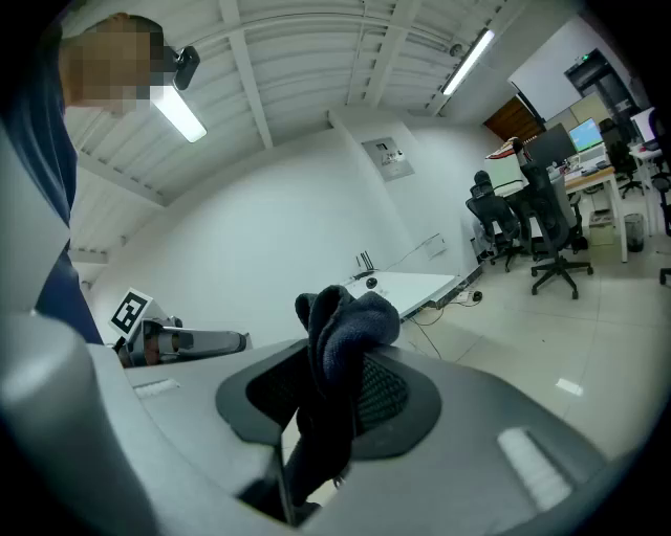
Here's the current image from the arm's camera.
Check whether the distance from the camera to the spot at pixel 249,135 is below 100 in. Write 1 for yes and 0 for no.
1
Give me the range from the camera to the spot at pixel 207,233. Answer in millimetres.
The depth is 1582 mm.
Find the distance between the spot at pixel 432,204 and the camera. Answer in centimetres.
That's 164.3 cm.
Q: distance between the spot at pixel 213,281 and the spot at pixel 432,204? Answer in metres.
2.723 m or so.
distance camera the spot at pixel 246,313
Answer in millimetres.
I'd say 1590 mm.
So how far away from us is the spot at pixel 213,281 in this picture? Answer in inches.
61.7 in.
